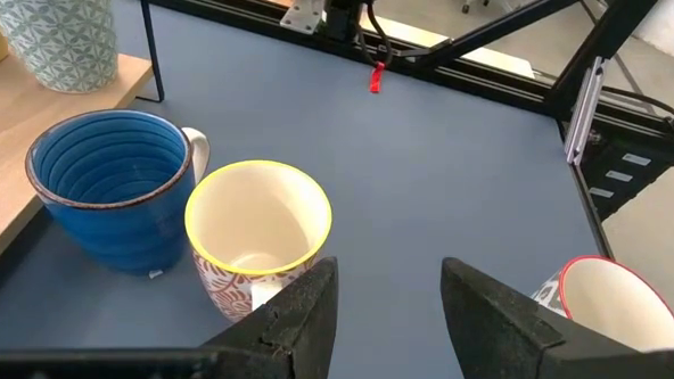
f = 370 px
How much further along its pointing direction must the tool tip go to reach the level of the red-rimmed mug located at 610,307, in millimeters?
Approximately 124 millimeters
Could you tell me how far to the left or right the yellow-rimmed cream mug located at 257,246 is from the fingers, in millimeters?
87 millimeters to the left
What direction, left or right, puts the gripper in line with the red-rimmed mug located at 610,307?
Right
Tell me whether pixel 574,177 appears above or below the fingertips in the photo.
Above
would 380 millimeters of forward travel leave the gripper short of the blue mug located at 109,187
No
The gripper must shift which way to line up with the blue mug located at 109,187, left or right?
Left
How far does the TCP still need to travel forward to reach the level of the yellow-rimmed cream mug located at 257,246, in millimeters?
Approximately 160 millimeters
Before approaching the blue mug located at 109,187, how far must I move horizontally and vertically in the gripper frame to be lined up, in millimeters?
191 millimeters to the left, 21 millimeters down
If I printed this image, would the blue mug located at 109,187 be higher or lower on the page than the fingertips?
Higher
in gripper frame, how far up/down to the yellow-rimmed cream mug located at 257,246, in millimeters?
69 millimeters down
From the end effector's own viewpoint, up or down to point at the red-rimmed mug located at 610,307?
Down
